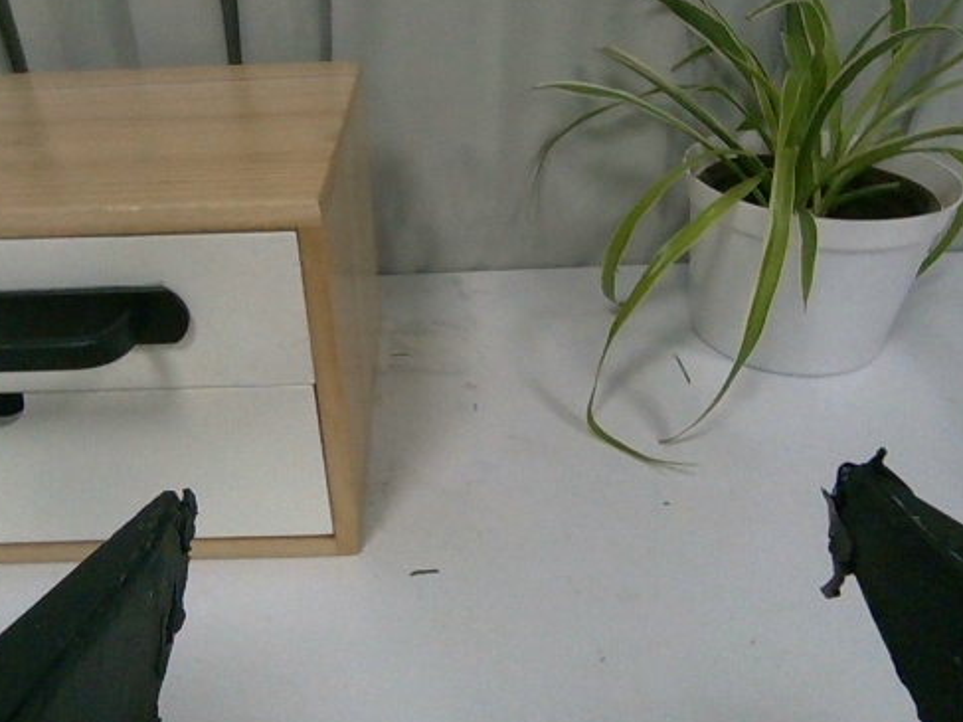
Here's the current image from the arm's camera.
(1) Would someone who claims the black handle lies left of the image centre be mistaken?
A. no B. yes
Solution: A. no
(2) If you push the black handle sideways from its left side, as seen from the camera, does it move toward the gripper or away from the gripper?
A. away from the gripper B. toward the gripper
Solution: B. toward the gripper
